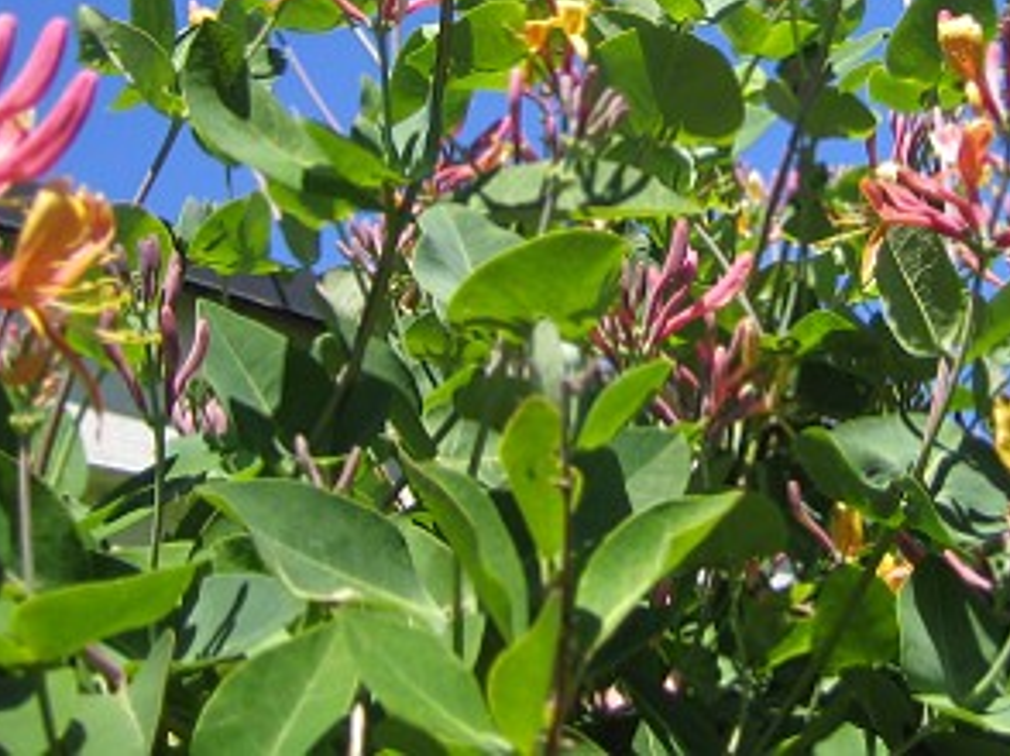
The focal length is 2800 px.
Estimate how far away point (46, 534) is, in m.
0.558
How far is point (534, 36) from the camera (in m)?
0.721
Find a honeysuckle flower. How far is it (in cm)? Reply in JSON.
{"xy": [29, 266], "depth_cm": 51.4}
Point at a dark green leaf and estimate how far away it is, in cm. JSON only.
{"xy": [324, 544], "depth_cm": 57.4}
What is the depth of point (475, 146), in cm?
74.9
